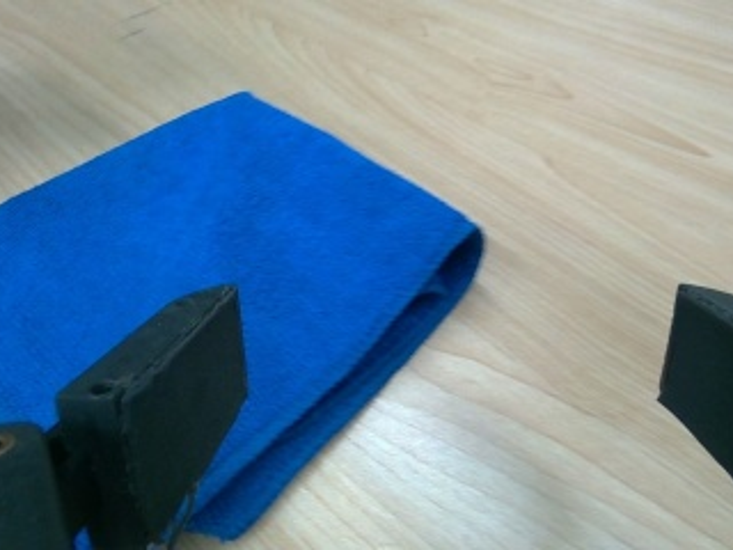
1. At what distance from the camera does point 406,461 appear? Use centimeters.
15.1 centimetres
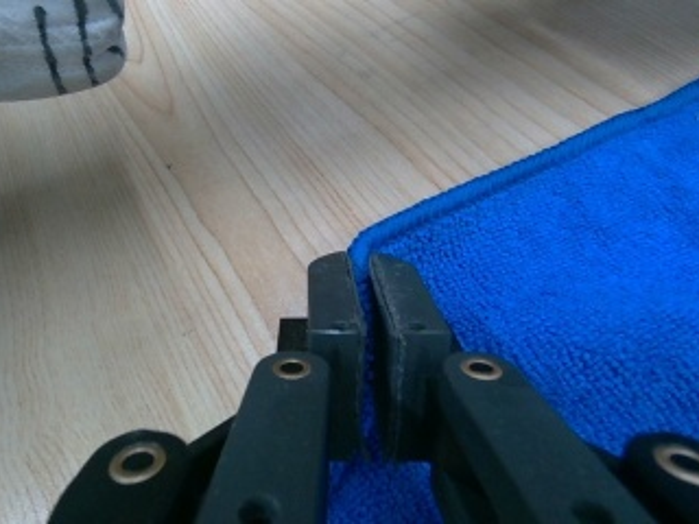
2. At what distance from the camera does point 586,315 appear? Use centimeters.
10.6 centimetres
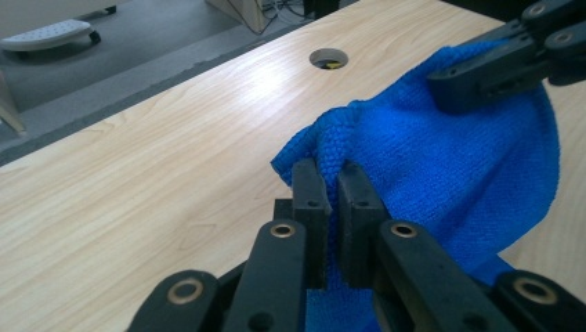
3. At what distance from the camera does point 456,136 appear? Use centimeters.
13.6 centimetres
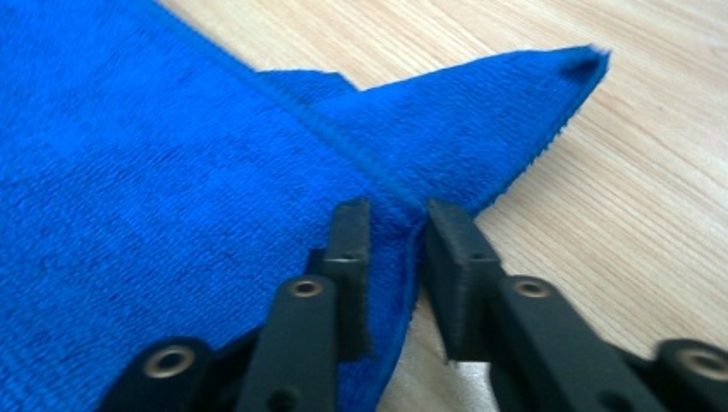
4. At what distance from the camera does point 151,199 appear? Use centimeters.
10.2 centimetres
